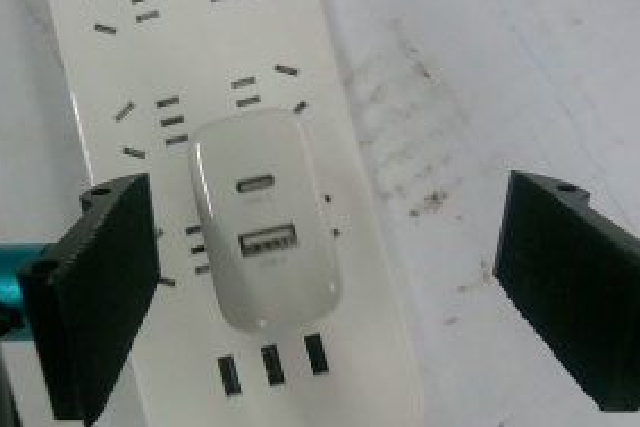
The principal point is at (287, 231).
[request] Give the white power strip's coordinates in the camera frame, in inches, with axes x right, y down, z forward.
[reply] (-1.7, -2.2, 6.3)
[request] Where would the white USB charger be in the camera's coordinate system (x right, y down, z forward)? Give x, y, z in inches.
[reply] (-0.3, -0.1, 6.1)
